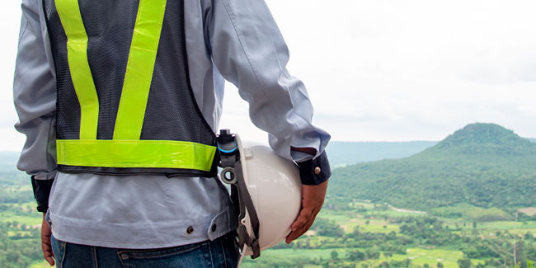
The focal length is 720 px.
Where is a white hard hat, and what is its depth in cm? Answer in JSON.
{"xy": [267, 193], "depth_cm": 159.9}
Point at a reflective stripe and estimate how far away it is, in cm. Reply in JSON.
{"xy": [134, 154], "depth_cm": 147.6}
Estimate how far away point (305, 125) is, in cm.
152.6
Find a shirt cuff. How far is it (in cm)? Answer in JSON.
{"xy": [315, 170], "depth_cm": 158.9}
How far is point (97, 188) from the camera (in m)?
1.500
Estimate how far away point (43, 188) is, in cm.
181.1
